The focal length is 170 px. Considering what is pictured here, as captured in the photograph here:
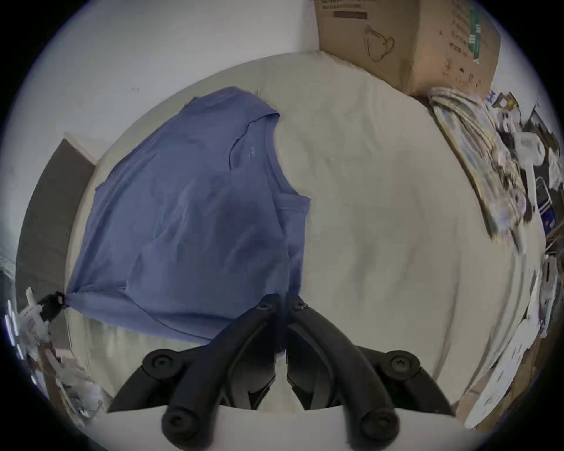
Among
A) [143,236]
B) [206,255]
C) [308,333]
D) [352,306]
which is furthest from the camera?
[143,236]

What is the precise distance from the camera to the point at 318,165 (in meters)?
0.193

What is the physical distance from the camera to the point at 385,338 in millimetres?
112

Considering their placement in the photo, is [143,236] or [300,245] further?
[143,236]

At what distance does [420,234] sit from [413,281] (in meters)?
0.052

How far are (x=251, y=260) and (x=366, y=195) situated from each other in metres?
0.143

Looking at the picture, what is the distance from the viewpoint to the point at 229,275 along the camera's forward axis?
16.3 cm

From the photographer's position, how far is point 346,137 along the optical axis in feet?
0.677

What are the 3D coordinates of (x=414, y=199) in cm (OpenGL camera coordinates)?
(15.7, 3.1, -15.6)

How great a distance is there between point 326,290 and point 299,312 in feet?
0.233

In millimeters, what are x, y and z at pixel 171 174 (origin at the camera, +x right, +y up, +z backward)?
(-200, 93, -251)

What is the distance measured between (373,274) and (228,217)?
6.56 inches

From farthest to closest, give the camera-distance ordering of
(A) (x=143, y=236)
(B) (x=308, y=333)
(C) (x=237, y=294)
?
(A) (x=143, y=236) → (C) (x=237, y=294) → (B) (x=308, y=333)

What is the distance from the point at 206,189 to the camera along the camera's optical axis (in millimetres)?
216

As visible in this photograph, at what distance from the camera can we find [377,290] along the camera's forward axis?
0.131 meters

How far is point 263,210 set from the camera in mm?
181

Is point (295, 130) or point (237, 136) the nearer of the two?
point (295, 130)

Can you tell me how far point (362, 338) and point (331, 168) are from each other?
0.611 ft

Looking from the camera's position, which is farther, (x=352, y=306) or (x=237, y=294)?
(x=237, y=294)

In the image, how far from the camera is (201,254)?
0.178 m

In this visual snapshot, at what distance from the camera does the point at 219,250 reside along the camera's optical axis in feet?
0.575

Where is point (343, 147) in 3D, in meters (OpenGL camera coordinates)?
(0.083, 0.106, -0.199)

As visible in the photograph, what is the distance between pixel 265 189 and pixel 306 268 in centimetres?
10.1
